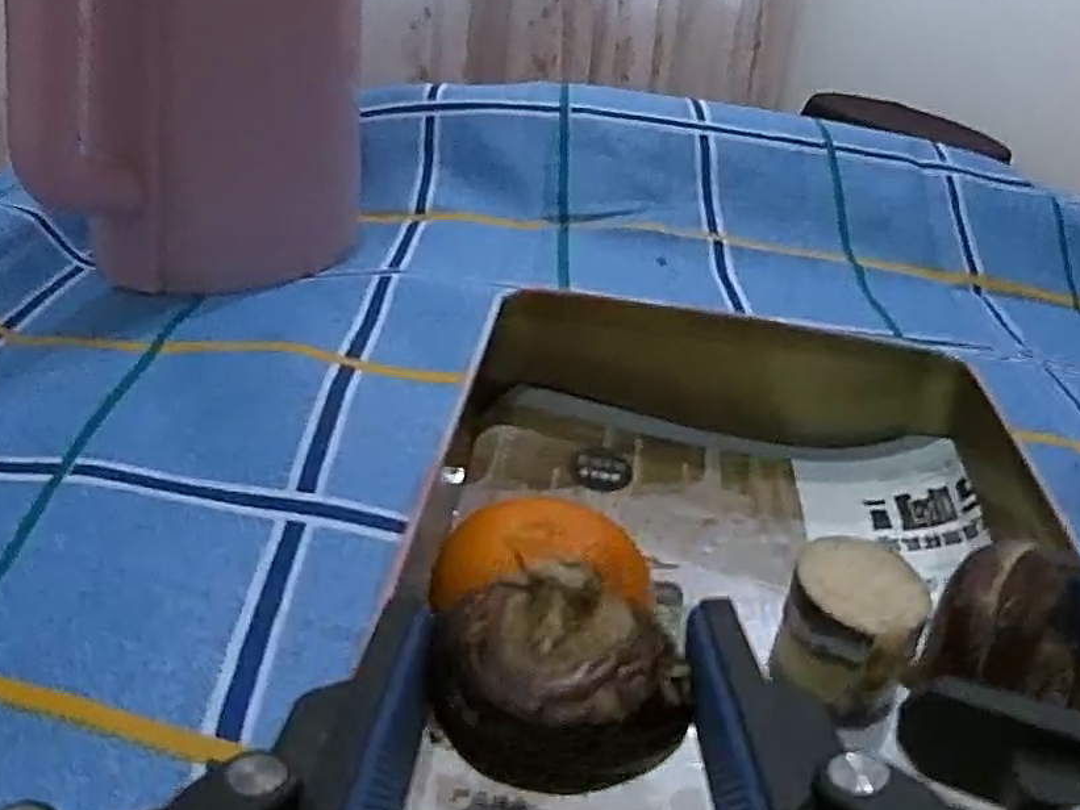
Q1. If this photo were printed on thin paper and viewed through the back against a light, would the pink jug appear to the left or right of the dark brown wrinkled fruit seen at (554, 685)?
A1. right

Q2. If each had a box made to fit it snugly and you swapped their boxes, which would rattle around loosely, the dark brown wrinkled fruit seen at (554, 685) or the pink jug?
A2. the dark brown wrinkled fruit

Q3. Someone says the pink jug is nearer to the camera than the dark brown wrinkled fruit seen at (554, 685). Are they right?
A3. no

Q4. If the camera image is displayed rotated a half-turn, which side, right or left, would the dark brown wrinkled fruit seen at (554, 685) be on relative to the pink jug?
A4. left

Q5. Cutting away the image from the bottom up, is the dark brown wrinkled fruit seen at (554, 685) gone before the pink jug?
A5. yes

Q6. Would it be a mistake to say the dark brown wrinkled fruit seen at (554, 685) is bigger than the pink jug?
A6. yes

